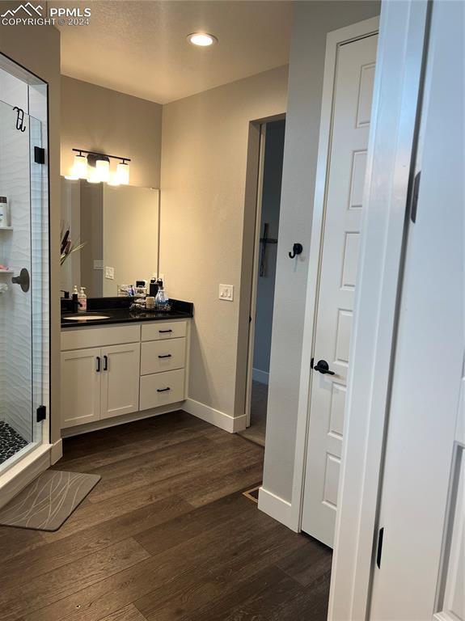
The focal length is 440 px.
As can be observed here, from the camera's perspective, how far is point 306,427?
2.27 meters

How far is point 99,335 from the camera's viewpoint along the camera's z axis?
3.31 m

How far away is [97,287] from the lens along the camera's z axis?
152 inches

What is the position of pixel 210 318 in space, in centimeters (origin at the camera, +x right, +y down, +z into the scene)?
(-18, 6, 373)

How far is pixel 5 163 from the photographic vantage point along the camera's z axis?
2.85 metres

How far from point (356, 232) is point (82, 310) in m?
2.47

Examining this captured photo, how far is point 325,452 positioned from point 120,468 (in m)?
1.45

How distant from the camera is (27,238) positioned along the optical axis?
2.78 m

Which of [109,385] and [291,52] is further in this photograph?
[109,385]

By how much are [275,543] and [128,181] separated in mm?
3107

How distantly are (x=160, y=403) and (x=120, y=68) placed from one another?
2.64 meters

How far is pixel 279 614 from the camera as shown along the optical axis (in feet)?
5.95

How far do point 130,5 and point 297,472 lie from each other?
2.64 metres

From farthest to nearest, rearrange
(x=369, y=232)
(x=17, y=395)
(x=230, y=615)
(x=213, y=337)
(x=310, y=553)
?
(x=213, y=337) > (x=17, y=395) > (x=310, y=553) > (x=230, y=615) > (x=369, y=232)

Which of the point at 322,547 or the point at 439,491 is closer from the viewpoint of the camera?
the point at 439,491

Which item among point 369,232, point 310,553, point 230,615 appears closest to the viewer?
point 369,232

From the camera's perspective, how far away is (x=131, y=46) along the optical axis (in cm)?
284

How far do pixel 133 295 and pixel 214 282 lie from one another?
0.87 meters

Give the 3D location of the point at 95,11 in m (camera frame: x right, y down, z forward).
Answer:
(-0.75, -1.65, 2.44)

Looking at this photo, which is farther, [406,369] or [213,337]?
[213,337]

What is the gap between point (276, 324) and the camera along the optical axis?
2.40 meters

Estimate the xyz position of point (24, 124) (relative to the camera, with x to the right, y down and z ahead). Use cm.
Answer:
(-124, -111, 265)

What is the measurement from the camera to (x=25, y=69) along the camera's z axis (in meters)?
2.37
